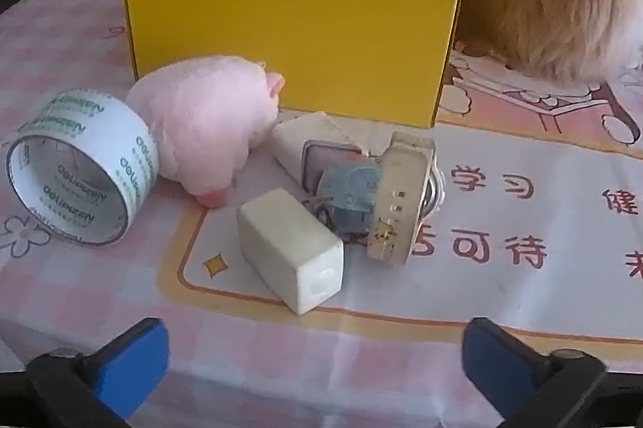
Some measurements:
- From this photo, how wide is the pink plush toy?
(A) 14.9 cm
(B) 4.3 cm
(C) 27.8 cm
(D) 8.0 cm
- D
- Say the depth of the tape roll at (90, 189).
(A) 31.7 cm
(B) 123.1 cm
(C) 49.9 cm
(D) 78.3 cm
- A
